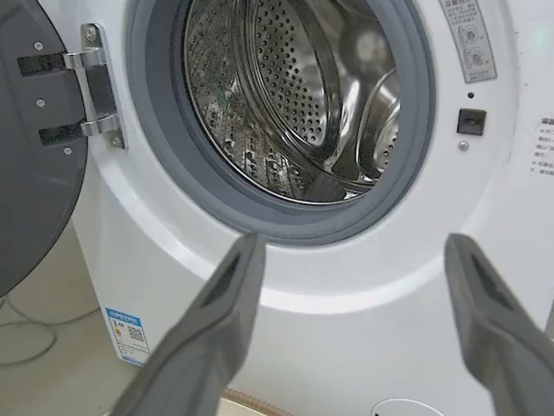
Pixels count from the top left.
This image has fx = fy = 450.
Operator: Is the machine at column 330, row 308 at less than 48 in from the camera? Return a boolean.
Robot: True
